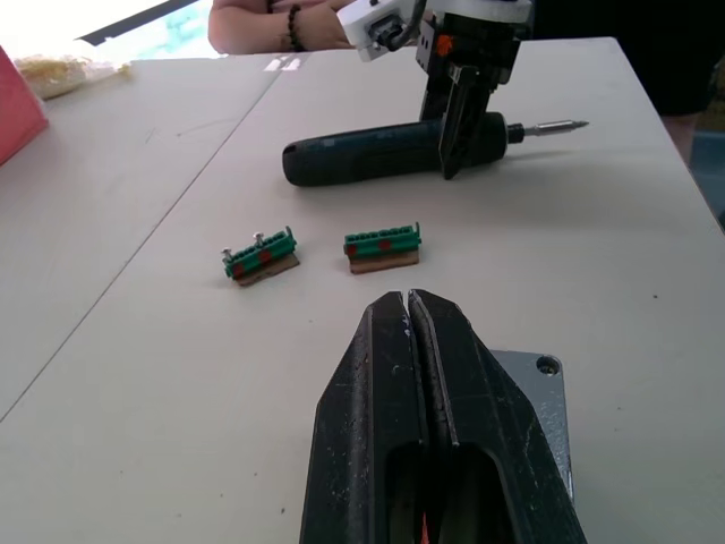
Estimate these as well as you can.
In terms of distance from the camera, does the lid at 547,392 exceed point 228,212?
No.
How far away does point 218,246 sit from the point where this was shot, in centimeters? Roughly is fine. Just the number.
32
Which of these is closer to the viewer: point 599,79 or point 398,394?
point 398,394
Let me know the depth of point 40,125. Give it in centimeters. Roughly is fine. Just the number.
49
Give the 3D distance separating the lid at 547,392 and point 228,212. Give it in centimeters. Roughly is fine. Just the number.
28
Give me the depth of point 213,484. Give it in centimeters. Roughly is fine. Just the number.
19
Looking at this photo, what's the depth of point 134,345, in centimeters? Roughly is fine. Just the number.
26
